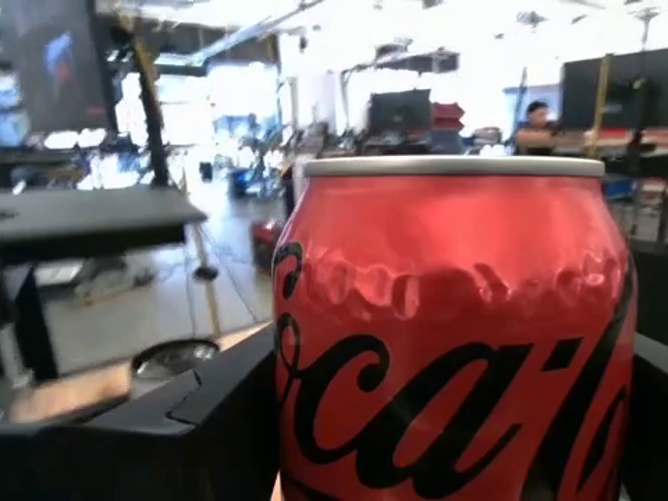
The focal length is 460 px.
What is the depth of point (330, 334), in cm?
7.0
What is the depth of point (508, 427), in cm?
6.6
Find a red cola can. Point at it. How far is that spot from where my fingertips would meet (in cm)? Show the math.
Where the fingertips would meet: at (445, 329), depth ≈ 10.9 cm
Red cola can: at (452, 273), depth ≈ 6.5 cm
Forward = object depth - fingertip depth = 6.5 - 10.9 = -4.4 cm
Right of the fingertips ≈ -0.3 cm
Down from the fingertips ≈ -1.5 cm
Total distance = sqrt(forward^2 + right^2 + down^2) = sqrt((-4.4)^2 + (-0.3)^2 + (-1.5)^2) = 4.7 cm
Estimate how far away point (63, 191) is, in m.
1.13
